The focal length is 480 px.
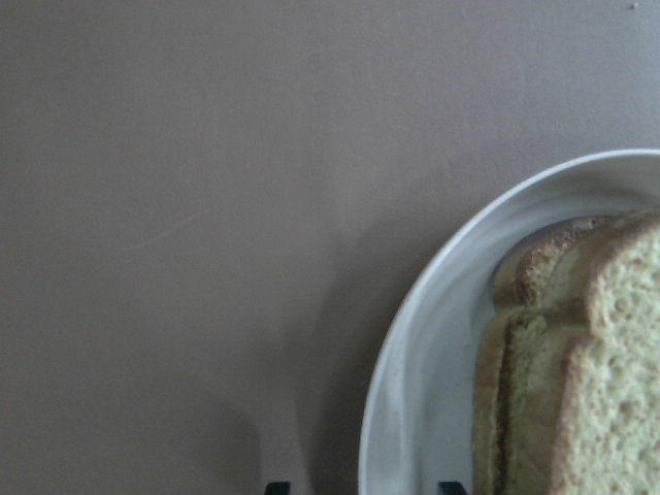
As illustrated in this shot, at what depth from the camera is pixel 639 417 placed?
127 millimetres

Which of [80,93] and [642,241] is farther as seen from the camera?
[80,93]

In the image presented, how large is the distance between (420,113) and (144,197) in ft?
0.320

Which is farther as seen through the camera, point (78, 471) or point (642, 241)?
point (78, 471)

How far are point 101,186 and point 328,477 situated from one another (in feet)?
0.400

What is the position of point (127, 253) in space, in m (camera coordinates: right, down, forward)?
(-0.064, 0.001, 0.151)

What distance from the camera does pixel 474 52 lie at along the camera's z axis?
174 mm

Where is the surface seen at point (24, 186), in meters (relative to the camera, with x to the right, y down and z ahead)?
(-0.093, -0.019, 0.145)

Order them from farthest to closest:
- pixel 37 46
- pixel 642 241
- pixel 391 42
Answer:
pixel 391 42
pixel 37 46
pixel 642 241

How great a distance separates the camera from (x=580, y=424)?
0.124m

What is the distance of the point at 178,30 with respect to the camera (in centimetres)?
15.3

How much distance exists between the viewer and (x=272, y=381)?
6.32 inches

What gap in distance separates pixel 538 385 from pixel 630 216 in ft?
0.178

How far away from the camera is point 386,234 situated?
0.550 ft

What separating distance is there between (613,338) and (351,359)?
0.080 metres

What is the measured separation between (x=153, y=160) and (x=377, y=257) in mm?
81

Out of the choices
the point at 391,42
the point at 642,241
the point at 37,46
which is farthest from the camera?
the point at 391,42

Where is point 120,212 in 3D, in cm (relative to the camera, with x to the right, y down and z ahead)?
(-6.6, -1.2, 15.0)

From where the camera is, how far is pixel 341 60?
0.164m

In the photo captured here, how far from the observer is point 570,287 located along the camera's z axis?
129 mm

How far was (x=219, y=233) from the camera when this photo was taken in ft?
0.514

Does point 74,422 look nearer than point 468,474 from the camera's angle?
Yes

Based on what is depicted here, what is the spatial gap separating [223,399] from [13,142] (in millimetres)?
102
